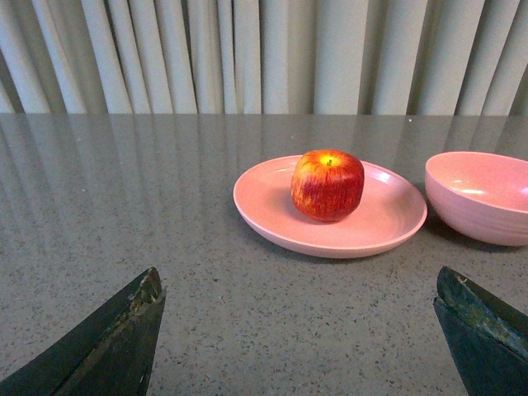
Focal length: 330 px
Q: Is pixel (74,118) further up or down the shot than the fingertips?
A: up
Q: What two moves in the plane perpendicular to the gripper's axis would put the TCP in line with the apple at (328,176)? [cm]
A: 4.9 to the right / 5.8 down
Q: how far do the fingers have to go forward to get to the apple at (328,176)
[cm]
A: 18.8
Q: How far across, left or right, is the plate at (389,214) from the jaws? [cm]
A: 12.3 to the right
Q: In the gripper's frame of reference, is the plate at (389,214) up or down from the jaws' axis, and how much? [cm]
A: 11.3 down
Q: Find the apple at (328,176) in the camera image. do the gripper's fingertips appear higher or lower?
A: lower
